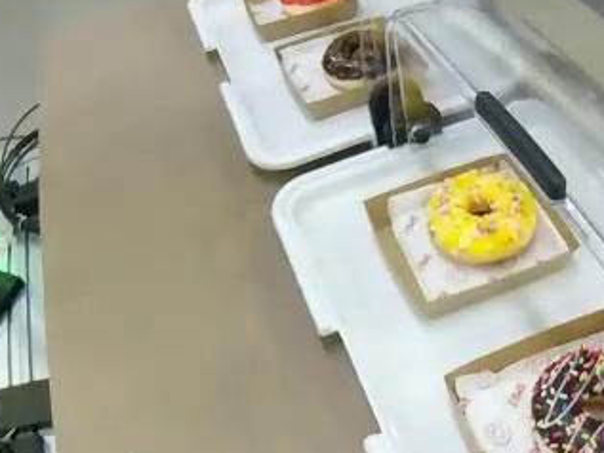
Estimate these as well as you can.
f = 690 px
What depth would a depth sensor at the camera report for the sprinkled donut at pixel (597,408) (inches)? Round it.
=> The depth is 17 inches.
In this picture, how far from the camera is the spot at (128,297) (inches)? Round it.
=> The spot at (128,297) sits about 25 inches away.
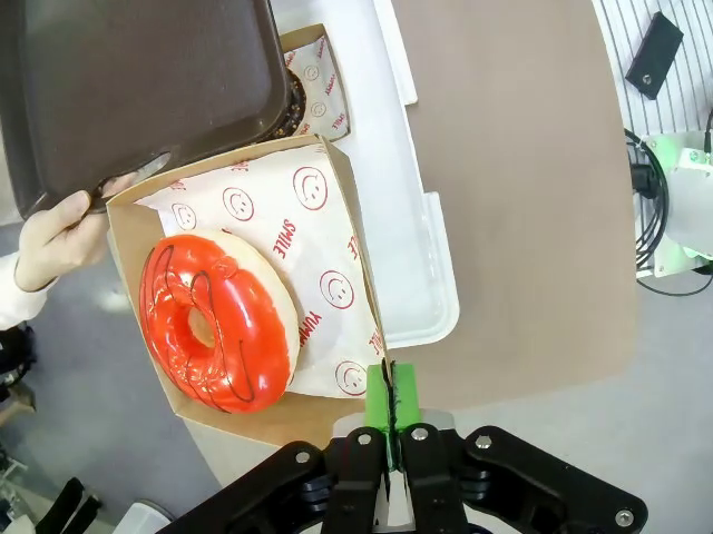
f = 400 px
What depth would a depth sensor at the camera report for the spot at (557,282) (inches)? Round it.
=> The depth is 18 inches.
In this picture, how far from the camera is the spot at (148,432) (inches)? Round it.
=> The spot at (148,432) sits about 78 inches away.
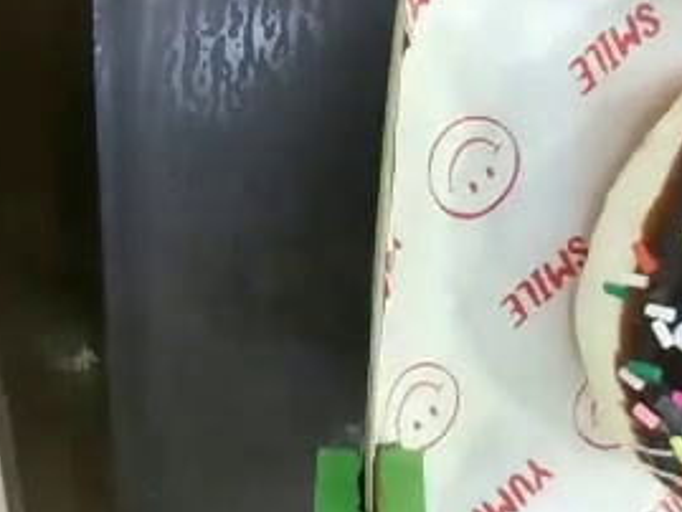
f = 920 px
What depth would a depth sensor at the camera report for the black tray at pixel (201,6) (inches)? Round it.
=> The depth is 15 inches.
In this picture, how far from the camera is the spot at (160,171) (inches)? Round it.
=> The spot at (160,171) sits about 16 inches away.
